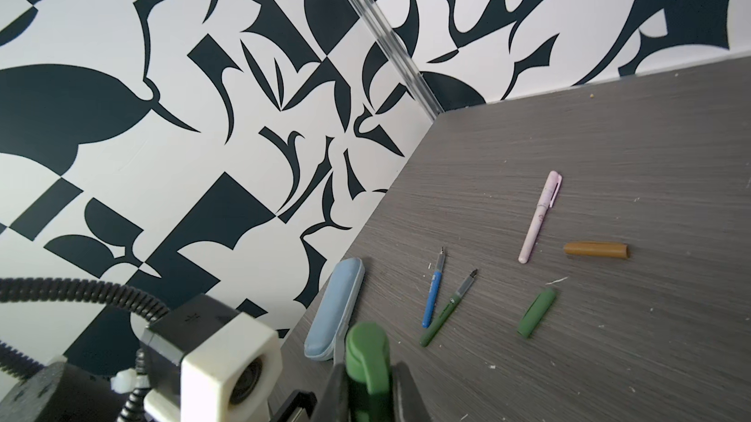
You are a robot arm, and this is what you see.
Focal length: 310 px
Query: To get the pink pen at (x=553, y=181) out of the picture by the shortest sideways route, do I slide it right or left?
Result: Right
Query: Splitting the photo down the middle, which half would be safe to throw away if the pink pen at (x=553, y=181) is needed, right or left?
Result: Left
